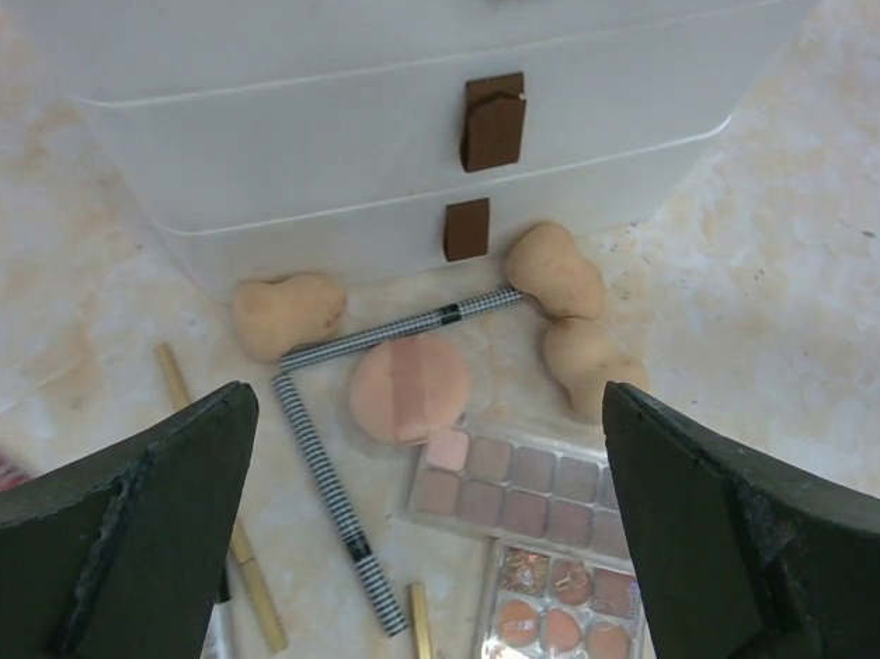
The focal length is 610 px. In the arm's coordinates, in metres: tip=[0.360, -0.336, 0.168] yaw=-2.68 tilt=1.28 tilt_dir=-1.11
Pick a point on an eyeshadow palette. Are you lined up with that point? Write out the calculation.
Eyeshadow palette: pixel (514, 484)
Where the gripper would land if lowered straight down: (419, 489)
Offset right in the picture ~ 0.045 m
Offset up in the picture ~ 0.003 m
Picture right, in the arm's axes = (cos(yaw), sin(yaw)) = (cos(-2.68), sin(-2.68)) = (-0.895, -0.445)
Picture up, in the arm's axes = (-sin(yaw), cos(yaw)) = (0.445, -0.895)
Move = offset right * picture right + offset up * picture up = 0.045 * (-0.895, -0.445) + 0.003 * (0.445, -0.895) = (-0.039, -0.023) m
New position = tip + move = (0.360, -0.336) + (-0.039, -0.023) = (0.321, -0.359) m
Length of the move = sqrt((-0.039)**2 + (-0.023)**2) = 0.045 m
Lined up (within 0.02 m)? 0.045 >= 0.02, so no
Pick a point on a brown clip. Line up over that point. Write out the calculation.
Brown clip: pixel (493, 132)
Where the gripper would land if lowered straight down: (419, 489)
Offset right in the picture ~ 0.024 m
Offset up in the picture ~ 0.110 m
Picture right, in the arm's axes = (cos(yaw), sin(yaw)) = (cos(-2.68), sin(-2.68)) = (-0.895, -0.445)
Picture up, in the arm's axes = (-sin(yaw), cos(yaw)) = (0.445, -0.895)
Move = offset right * picture right + offset up * picture up = 0.024 * (-0.895, -0.445) + 0.110 * (0.445, -0.895) = (0.027, -0.109) m
New position = tip + move = (0.360, -0.336) + (0.027, -0.109) = (0.387, -0.445) m
Length of the move = sqrt(0.027**2 + (-0.109)**2) = 0.112 m
Lined up to begin with (within 0.02 m)? 0.112 >= 0.02, so no
